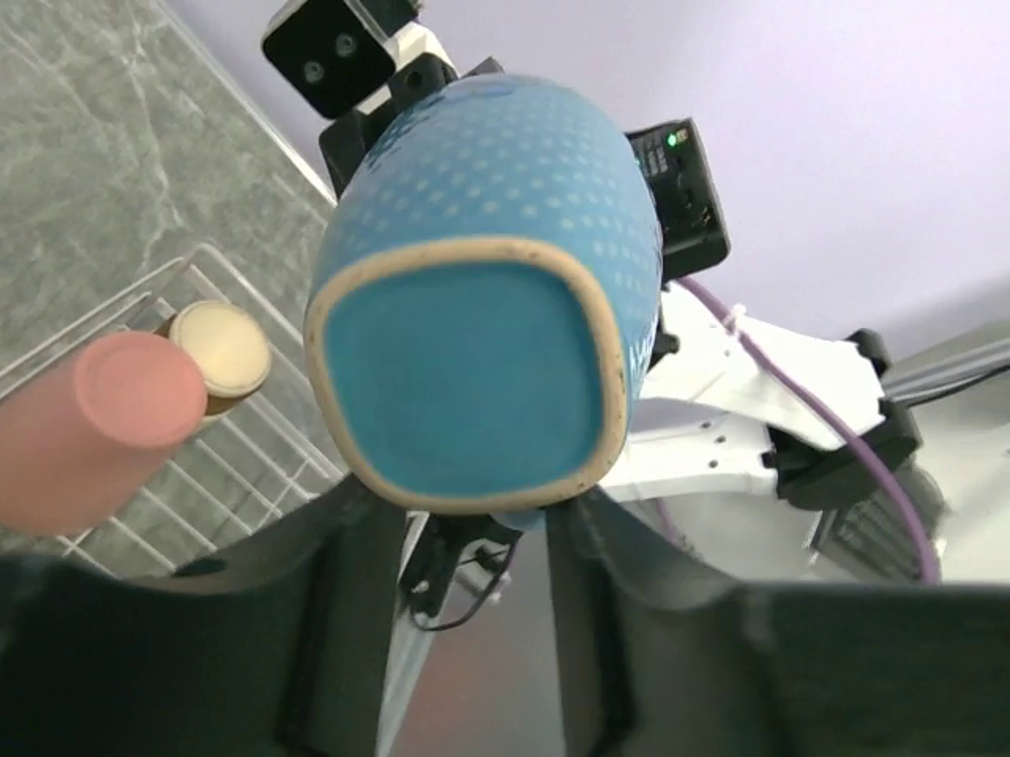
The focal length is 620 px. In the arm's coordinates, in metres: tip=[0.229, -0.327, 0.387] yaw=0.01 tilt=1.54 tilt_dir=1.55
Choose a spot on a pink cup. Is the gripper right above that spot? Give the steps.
Pink cup: at (100, 421)
Where the gripper would land: (29, 673)
Offset right in the picture ≈ -0.049 m, ignoring height (the point only appears right of the landing spot because of the viewpoint)
Offset up in the picture ≈ 0.073 m
Picture right, in the arm's axes = (cos(yaw), sin(yaw)) = (cos(0.01), sin(0.01)) = (1.000, 0.010)
Picture up, in the arm's axes = (-sin(yaw), cos(yaw)) = (-0.010, 1.000)
Move = offset right × picture right + offset up × picture up = -0.049 × (1.000, 0.010) + 0.073 × (-0.010, 1.000) = (-0.050, 0.073) m
New position = tip + move = (0.229, -0.327) + (-0.050, 0.073) = (0.179, -0.254) m
Distance to move = √((-0.050)² + 0.073²) = 0.088 m
Lined up (within 0.02 m)? 0.088 ≥ 0.02, so no
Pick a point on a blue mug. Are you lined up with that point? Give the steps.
Blue mug: at (485, 292)
Where the gripper would land: (29, 673)
Offset right in the picture ≈ -0.048 m, ignoring height (the point only appears right of the landing spot because of the viewpoint)
Offset up in the picture ≈ -0.016 m, ignoring height (the point only appears above the landing spot because of the viewpoint)
Picture right, in the arm's axes = (cos(yaw), sin(yaw)) = (cos(0.01), sin(0.01)) = (1.000, 0.010)
Picture up, in the arm's axes = (-sin(yaw), cos(yaw)) = (-0.010, 1.000)
Move = offset right × picture right + offset up × picture up = -0.048 × (1.000, 0.010) + (-0.016) × (-0.010, 1.000) = (-0.048, -0.016) m
New position = tip + move = (0.229, -0.327) + (-0.048, -0.016) = (0.181, -0.343) m
Distance to move = √((-0.048)² + (-0.016)²) = 0.051 m
Lined up (within 0.02 m)? 0.051 ≥ 0.02, so no
